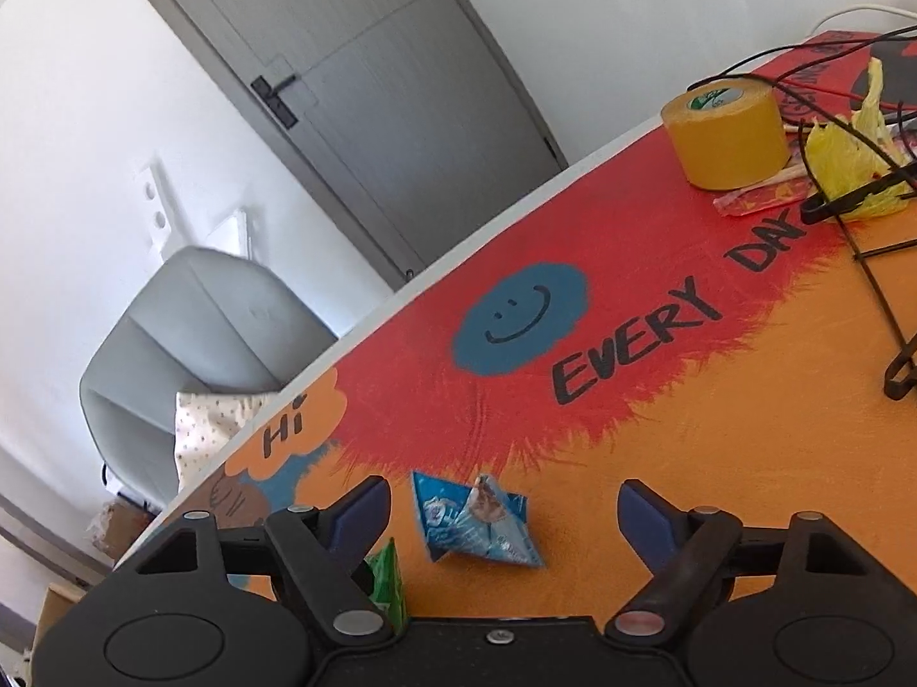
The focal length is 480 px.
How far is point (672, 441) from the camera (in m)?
0.183
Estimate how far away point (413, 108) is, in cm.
148.1
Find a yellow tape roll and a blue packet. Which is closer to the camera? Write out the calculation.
Yellow tape roll: pixel (723, 127), depth ≈ 23.1 cm
Blue packet: pixel (480, 521), depth ≈ 17.2 cm
Depths: 17.2 < 23.1
Answer: blue packet
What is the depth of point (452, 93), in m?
1.492
